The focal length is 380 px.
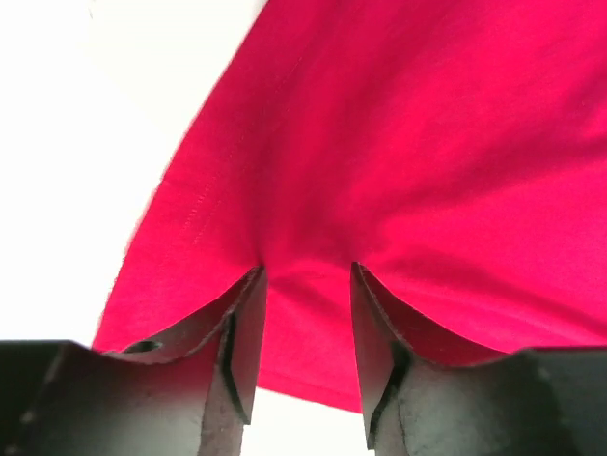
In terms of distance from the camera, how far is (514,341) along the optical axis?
0.628ft

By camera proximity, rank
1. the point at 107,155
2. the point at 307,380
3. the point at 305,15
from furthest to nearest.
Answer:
1. the point at 307,380
2. the point at 107,155
3. the point at 305,15

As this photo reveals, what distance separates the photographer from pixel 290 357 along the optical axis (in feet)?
0.619

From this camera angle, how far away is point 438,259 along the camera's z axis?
16.4 cm

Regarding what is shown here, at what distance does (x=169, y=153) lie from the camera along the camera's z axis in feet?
0.444

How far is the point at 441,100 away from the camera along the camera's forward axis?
0.128m

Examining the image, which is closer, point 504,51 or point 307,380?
point 504,51

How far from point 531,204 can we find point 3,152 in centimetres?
19.9

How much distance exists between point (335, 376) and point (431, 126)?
13.4 cm

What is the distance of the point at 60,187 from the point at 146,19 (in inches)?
2.71

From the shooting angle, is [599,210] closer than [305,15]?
No

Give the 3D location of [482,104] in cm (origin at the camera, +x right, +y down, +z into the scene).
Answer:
(6.3, -4.3, 13.0)

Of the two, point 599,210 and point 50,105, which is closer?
point 50,105

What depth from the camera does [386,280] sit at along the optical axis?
0.547 feet

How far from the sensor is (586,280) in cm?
17.4

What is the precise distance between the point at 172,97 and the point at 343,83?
0.186 ft

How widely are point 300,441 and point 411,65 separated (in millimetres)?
218

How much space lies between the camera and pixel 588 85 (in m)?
0.128

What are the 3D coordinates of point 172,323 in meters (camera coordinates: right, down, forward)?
(-0.060, 0.044, 0.173)

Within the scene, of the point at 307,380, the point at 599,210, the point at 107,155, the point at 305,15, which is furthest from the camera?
the point at 307,380

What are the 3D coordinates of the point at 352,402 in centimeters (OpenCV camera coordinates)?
(2.7, 9.7, 20.9)

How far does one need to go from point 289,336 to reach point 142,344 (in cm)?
11.1

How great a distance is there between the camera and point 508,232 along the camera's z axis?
0.520 feet
